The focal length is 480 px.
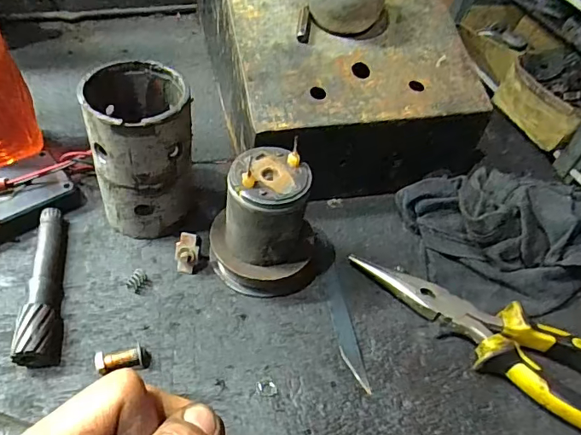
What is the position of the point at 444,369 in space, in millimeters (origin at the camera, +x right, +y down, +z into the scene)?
(96, 97, 310)

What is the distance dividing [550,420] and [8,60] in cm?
43.5

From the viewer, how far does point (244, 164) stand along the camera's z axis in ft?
0.95

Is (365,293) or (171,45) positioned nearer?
(365,293)

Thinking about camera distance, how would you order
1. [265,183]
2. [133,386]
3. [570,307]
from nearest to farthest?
[133,386] → [265,183] → [570,307]

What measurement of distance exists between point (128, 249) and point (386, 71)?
0.24m

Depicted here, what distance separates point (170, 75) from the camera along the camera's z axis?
310 mm

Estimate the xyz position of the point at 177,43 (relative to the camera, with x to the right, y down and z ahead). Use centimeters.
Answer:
(-13.4, -20.4, 55.9)

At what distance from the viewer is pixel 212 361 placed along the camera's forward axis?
29.2 cm

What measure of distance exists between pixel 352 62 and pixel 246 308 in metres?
0.20

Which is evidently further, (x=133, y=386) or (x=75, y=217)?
(x=75, y=217)

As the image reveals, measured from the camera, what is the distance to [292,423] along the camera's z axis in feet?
0.89

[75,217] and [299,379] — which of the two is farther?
[75,217]

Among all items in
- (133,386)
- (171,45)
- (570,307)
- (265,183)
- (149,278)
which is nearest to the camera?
(133,386)

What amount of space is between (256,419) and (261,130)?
0.19 metres

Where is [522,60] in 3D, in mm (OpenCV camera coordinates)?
(617, -421, 1394)

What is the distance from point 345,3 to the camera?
0.36 metres

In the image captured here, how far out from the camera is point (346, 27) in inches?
14.70

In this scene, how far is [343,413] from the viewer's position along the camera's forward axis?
282 mm

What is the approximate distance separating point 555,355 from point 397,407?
113 millimetres

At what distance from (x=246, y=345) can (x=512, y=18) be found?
1.81 metres

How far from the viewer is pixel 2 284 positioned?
30.5cm

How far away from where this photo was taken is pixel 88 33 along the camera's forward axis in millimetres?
547
